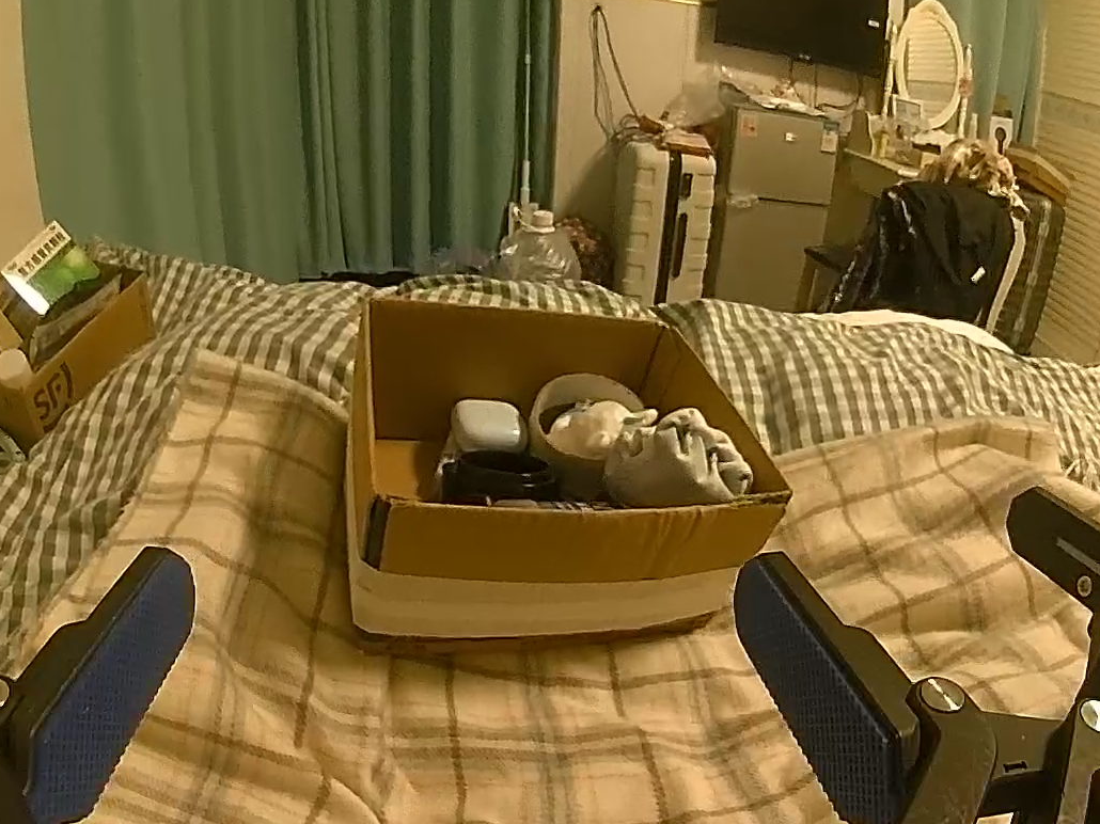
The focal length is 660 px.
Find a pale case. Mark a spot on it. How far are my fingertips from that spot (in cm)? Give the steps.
Where the fingertips would meet: pixel (461, 538), depth ≈ 13.1 cm
Pale case: pixel (488, 427), depth ≈ 42.0 cm
Forward = object depth - fingertip depth = 42.0 - 13.1 = 28.9 cm
Right of the fingertips ≈ 1.7 cm
Down from the fingertips ≈ 0.4 cm
Distance = √(forward² + right² + down²) = √(28.9² + 1.7² + 0.4²) = 29.0 cm
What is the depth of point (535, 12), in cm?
210.6
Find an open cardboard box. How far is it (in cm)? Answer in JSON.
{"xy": [551, 545], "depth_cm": 27.5}
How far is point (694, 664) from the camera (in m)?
0.32
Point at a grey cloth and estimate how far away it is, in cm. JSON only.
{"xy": [675, 459], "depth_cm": 32.4}
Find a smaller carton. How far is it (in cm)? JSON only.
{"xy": [45, 337], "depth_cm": 48.9}
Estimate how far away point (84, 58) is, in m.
0.89
